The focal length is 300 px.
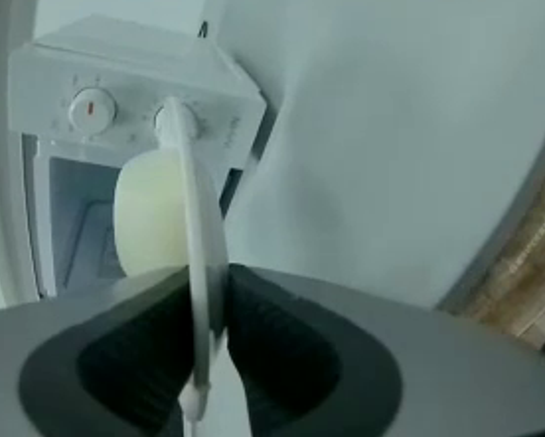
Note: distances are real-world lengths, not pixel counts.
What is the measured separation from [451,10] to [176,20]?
0.950m

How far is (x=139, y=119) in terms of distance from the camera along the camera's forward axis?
0.767ft

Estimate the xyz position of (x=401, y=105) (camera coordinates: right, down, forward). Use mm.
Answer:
(72, -57, 151)

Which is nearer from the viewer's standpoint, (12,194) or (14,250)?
(12,194)

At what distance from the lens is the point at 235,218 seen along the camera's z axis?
0.362 meters

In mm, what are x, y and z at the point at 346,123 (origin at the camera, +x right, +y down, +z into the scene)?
(51, -61, 194)

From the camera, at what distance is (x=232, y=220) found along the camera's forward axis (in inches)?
14.69

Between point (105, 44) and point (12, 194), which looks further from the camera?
point (12, 194)

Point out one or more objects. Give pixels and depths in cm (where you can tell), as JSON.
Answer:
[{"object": "plate", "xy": [202, 236]}, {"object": "food", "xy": [147, 210]}, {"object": "microwave", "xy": [117, 97], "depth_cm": 21.3}]

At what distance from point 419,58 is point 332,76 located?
0.263 feet

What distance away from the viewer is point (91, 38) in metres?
0.233

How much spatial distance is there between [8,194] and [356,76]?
1484mm

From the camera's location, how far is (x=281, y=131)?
27.6cm

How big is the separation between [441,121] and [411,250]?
6.1 centimetres

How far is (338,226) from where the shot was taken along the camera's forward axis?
0.196 m

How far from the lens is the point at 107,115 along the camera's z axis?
207 mm

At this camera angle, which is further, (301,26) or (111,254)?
(111,254)

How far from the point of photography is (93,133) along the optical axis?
214mm
